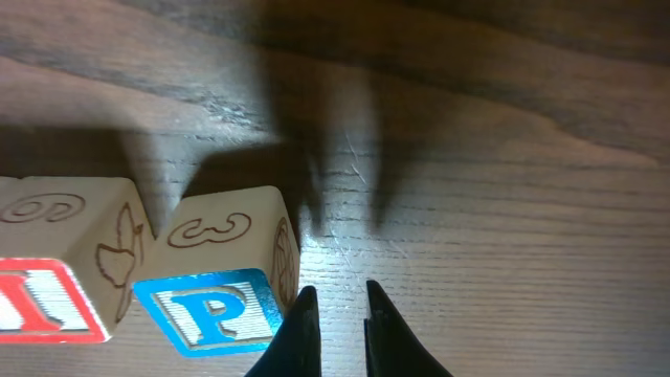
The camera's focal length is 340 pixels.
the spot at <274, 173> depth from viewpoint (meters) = 0.092
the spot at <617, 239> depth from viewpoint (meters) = 0.107
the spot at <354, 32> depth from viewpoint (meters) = 0.073
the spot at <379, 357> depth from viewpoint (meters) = 0.064
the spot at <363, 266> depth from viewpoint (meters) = 0.113
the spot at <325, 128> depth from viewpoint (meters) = 0.085
